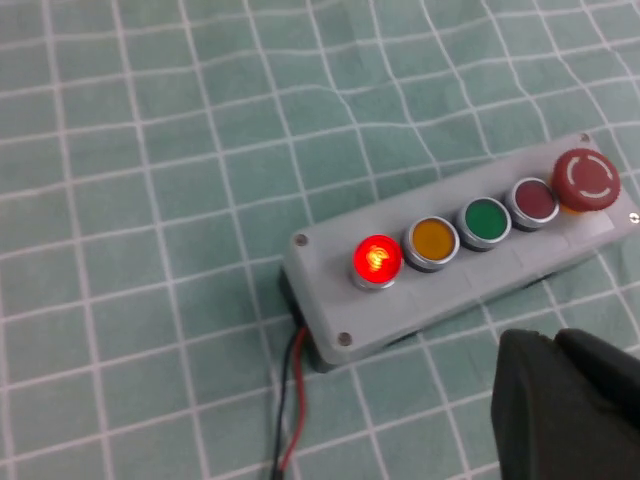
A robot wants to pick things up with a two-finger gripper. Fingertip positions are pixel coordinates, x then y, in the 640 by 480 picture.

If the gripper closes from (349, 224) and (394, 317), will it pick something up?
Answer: Yes

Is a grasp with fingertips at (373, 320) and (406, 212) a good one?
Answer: No

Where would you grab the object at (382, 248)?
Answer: [[333, 246], [414, 290]]

